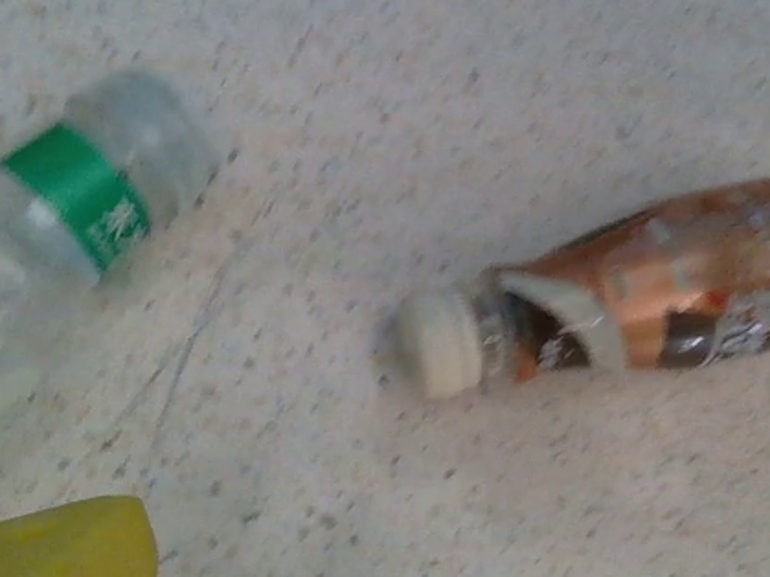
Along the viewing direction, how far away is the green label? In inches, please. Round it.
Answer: 7
